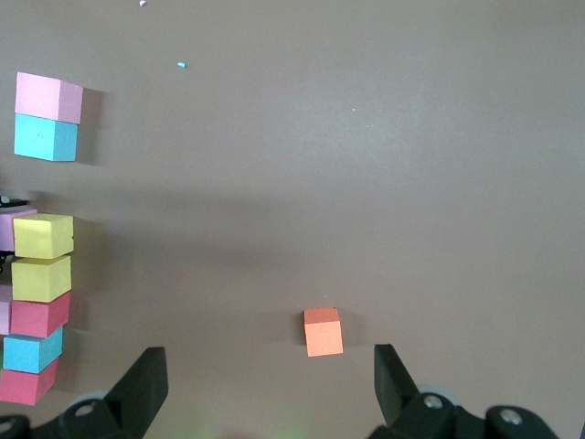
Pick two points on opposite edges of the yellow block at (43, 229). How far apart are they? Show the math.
True size ≈ 7.2 cm
Opposite edges: (43, 214), (43, 258)
Apparent size = 258 - 214 = 44 px
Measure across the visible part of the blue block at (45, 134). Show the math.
True size ≈ 6.1 cm
Opposite edges: (41, 159), (48, 119)
Apparent size = sqrt((48 - 41)^2 + (159 - 119)^2) = 41 px
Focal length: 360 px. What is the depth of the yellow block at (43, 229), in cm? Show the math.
Distance from the camera = focal length * true size / apparent size = 360 * 7.2 / 44 = 58.9 cm
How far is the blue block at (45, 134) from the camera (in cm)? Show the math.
Distance from the camera = focal length * true size / apparent size = 360 * 6.1 / 41 = 53.6 cm
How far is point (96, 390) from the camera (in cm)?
67.0
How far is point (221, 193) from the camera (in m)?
0.61
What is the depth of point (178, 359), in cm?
66.1
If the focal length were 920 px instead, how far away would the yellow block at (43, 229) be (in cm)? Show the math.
Distance from the camera = focal length * true size / apparent size = 920 * 7.2 / 44 = 150.5 cm
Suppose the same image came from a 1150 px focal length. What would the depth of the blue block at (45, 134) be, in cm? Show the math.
Distance from the camera = focal length * true size / apparent size = 1150 * 6.1 / 41 = 171.1 cm
